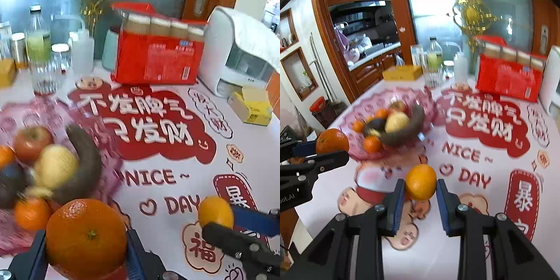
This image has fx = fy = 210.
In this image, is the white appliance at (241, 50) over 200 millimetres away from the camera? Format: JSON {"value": true}
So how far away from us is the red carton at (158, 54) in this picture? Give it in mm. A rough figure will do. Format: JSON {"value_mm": 546}
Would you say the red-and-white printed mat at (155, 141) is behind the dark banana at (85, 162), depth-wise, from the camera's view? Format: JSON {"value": true}
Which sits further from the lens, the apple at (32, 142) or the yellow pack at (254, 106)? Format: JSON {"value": "yellow pack"}
